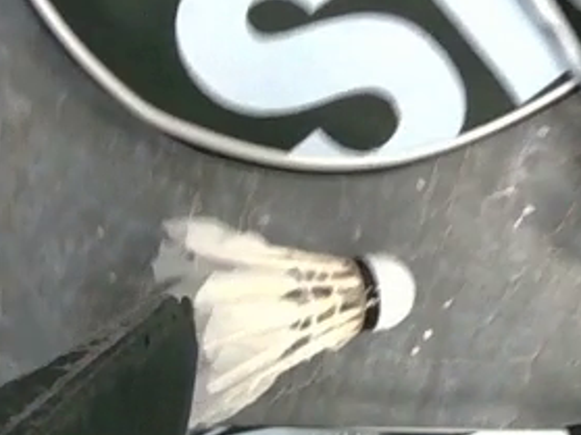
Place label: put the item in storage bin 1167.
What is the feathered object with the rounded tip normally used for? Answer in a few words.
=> Playing badminton
Estimate the distance that separates point (x=384, y=406) and the shuttlecock at (x=278, y=302).
=> 0.073 m.
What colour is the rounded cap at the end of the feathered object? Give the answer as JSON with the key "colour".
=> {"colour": "white"}
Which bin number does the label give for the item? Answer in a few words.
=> Bin 1167
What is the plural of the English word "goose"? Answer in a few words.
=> Geese
From where the camera stands, is point (x=448, y=269) or the shuttlecock at (x=278, y=302) closer?
=> The shuttlecock at (x=278, y=302).
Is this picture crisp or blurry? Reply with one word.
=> Blurry
